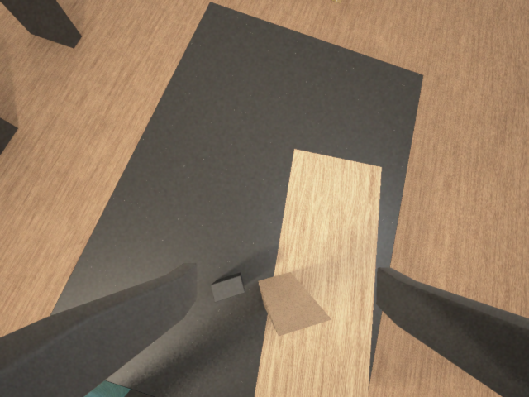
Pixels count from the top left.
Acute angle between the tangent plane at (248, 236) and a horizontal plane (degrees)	0
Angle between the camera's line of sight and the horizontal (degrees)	75
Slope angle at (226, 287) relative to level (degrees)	0
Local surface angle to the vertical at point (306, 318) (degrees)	14
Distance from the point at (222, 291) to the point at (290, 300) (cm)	11.6
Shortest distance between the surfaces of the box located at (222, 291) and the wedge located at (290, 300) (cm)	3.1
